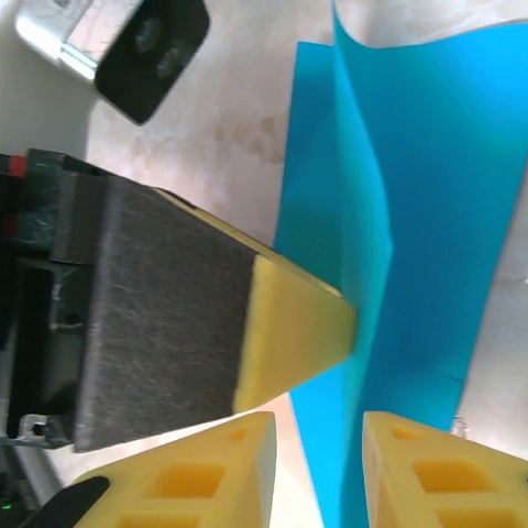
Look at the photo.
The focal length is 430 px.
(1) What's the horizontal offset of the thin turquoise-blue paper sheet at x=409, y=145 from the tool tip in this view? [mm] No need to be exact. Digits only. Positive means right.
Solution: 29
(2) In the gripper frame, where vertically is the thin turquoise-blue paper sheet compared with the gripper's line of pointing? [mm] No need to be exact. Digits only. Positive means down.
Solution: -47
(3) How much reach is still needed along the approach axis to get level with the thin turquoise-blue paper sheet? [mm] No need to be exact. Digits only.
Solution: 74
